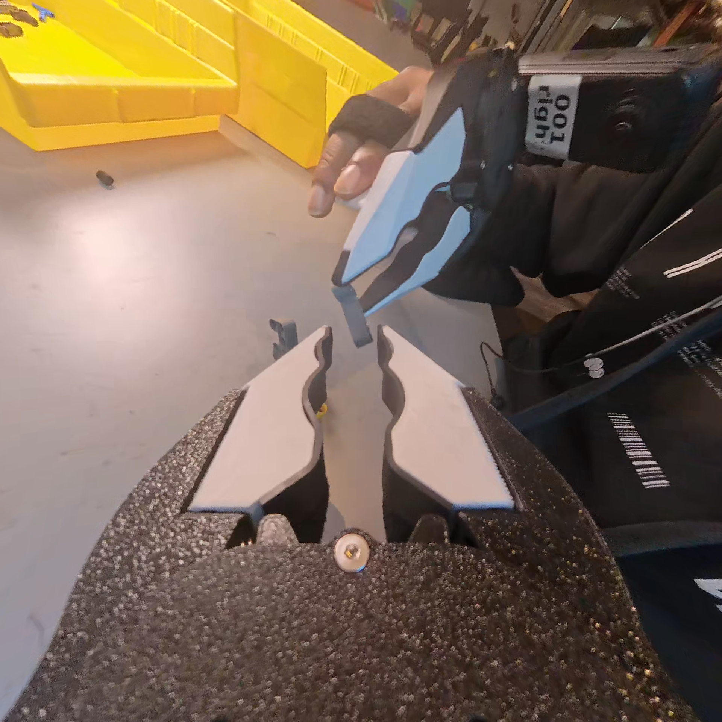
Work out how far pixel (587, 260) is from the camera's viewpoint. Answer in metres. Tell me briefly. It's 0.313 m away.
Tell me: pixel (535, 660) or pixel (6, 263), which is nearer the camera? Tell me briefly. Going with pixel (535, 660).
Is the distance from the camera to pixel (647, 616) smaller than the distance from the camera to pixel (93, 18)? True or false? true
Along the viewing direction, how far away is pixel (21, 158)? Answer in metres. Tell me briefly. 0.222 m or so.
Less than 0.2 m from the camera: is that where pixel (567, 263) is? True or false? false
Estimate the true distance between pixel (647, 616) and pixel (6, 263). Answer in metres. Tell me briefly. Estimated: 0.380 m.
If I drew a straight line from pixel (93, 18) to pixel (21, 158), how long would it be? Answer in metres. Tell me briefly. Estimated: 0.263 m.
